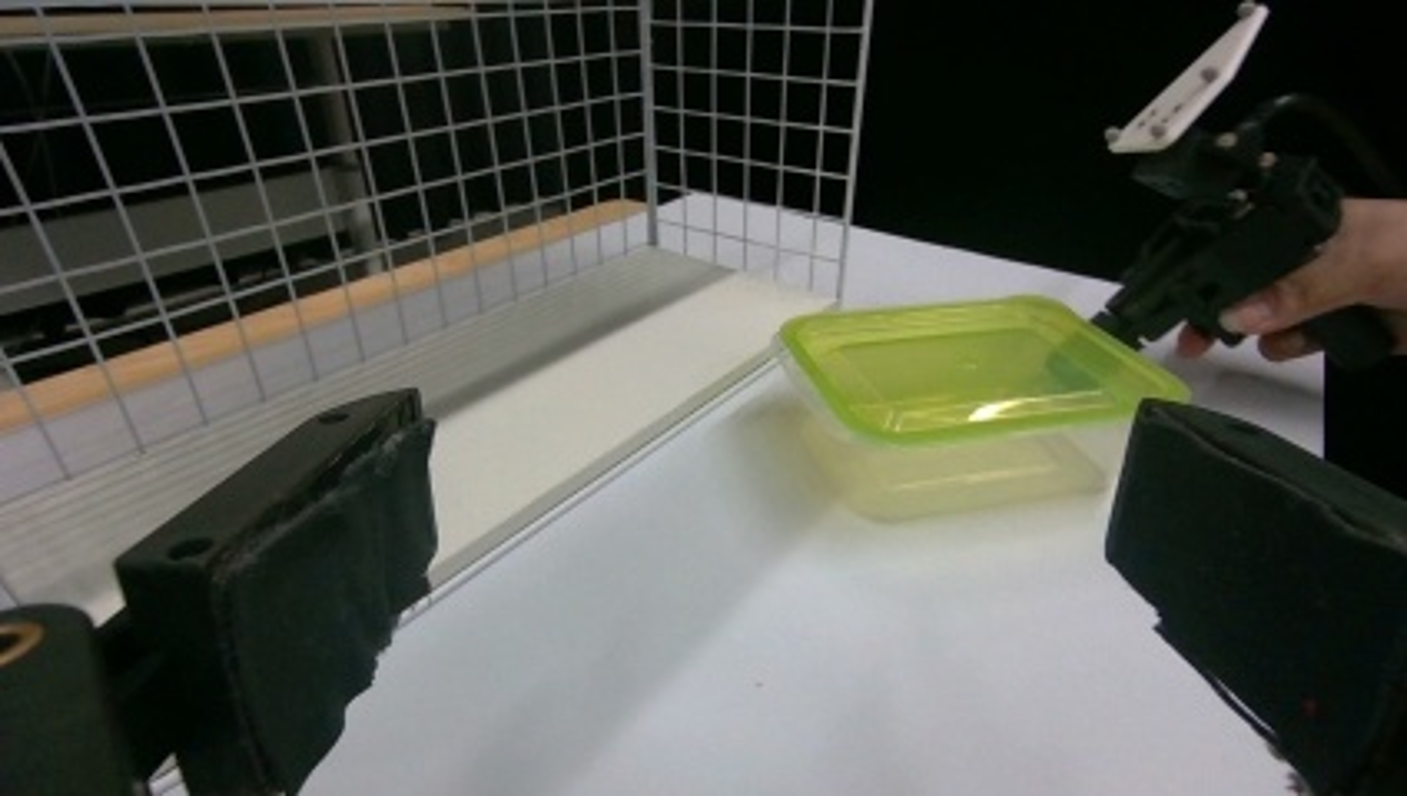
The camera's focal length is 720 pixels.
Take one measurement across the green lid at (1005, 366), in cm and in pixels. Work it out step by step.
Physical span ≈ 14.6 cm
Endpoints: (811, 383), (1139, 355)
Span in the image = √((1139 − 811)² + (383 − 355)²) = 329 px
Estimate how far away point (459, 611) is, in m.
0.252
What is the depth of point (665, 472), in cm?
32.3
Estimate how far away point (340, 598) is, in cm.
7.0
